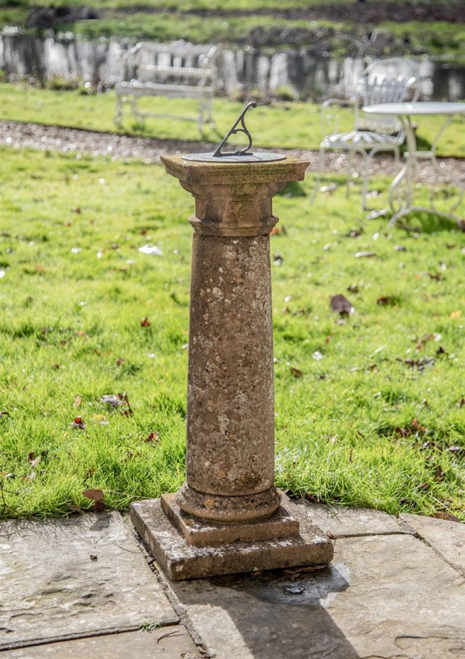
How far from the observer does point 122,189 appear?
31.5ft

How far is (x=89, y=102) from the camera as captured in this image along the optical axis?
49.7 ft

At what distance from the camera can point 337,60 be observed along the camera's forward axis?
2492 cm

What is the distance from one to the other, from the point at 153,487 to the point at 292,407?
1163 mm

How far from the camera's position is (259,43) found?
1120 inches

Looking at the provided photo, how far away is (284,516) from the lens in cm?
332

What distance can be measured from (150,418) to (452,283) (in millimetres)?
3404

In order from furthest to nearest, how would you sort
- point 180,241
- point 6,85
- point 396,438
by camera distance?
1. point 6,85
2. point 180,241
3. point 396,438

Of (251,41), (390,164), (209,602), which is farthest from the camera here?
(251,41)

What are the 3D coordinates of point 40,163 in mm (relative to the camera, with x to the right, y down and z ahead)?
(-2264, -1952, 10453)

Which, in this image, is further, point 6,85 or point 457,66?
point 457,66

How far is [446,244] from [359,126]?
415 cm

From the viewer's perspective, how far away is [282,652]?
2695 millimetres

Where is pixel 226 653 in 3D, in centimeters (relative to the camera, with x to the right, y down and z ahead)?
(-2, 98, 269)

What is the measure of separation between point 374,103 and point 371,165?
1371mm

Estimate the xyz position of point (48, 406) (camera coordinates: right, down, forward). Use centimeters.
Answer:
(-93, 39, 450)

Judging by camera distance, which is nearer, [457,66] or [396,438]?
[396,438]

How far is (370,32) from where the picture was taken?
31.0m

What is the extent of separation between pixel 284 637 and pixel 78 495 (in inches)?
47.1

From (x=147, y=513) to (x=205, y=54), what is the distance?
1261cm

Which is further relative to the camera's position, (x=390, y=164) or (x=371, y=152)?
(x=390, y=164)

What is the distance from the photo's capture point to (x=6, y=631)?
2.75 meters

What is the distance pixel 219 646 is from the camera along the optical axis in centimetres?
272
